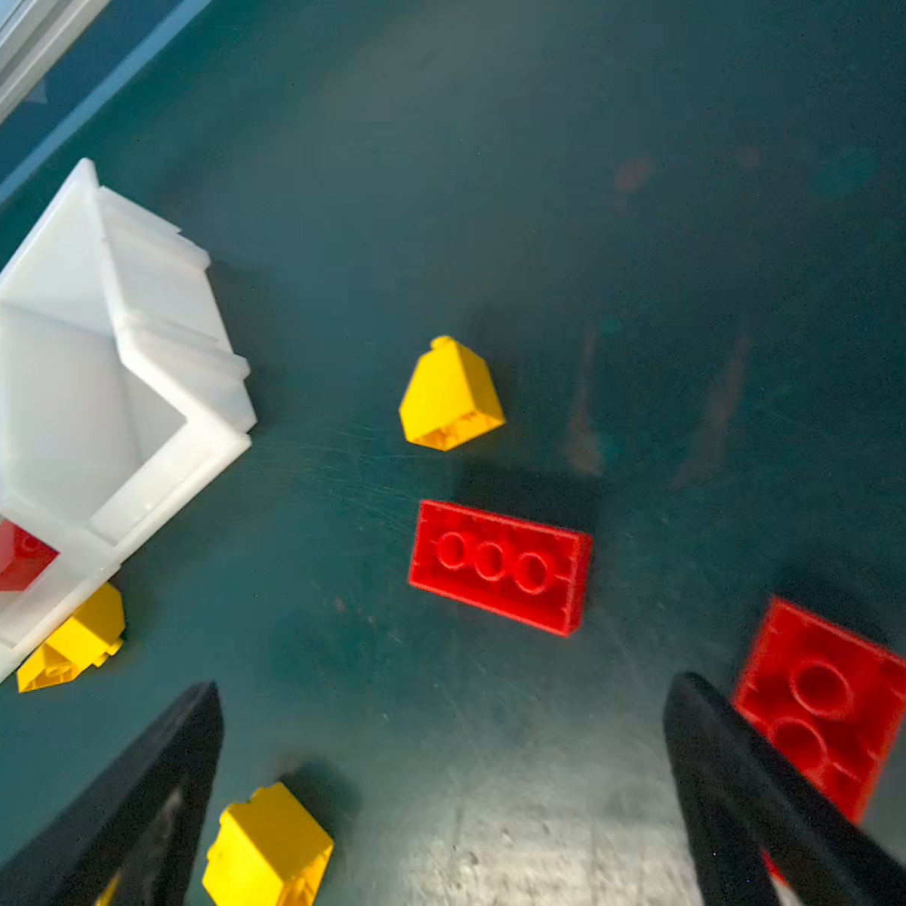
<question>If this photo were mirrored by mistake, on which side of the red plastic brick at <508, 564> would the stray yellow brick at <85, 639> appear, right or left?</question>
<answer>right</answer>
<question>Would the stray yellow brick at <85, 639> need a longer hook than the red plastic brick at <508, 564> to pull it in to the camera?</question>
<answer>yes</answer>
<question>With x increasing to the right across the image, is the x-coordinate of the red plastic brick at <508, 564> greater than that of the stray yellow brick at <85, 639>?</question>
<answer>yes</answer>
